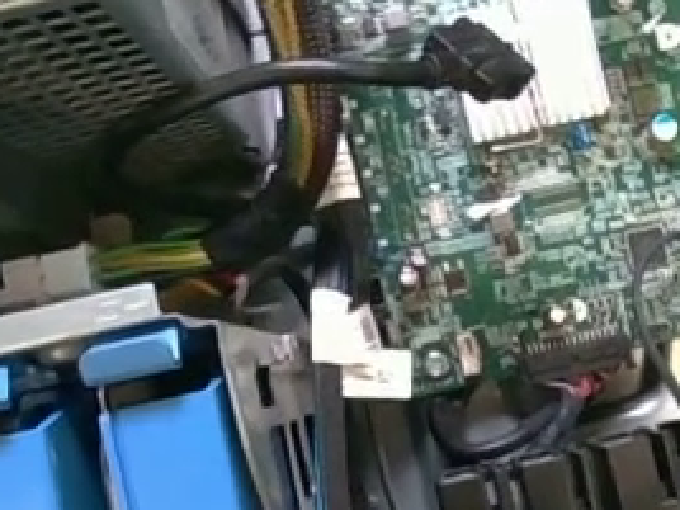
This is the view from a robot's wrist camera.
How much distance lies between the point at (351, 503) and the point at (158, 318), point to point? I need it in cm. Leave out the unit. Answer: 10.5
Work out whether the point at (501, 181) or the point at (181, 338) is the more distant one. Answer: point at (501, 181)
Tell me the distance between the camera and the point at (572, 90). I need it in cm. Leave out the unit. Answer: 30.8
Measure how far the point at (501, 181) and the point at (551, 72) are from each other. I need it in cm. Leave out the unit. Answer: 3.6
